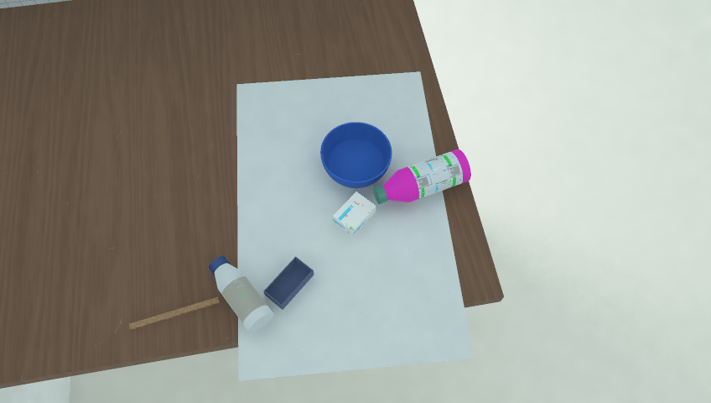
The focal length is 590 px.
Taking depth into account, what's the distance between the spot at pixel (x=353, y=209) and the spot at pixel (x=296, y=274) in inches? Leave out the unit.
5.5
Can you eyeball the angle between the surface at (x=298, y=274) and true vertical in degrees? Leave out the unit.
90
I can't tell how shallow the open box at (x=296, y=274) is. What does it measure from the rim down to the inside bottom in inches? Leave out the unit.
0.7
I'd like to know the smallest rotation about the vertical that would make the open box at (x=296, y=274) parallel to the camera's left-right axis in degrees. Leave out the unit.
51
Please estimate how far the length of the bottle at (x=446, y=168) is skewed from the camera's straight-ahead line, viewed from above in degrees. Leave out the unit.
66
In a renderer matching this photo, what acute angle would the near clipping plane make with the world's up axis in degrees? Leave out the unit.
63
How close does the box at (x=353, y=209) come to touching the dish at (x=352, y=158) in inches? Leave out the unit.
0.3
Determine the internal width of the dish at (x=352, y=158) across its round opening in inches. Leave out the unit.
4.5
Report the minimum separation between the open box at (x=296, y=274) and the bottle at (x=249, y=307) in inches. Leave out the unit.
0.3
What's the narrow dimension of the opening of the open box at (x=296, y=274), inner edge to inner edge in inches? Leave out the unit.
1.3
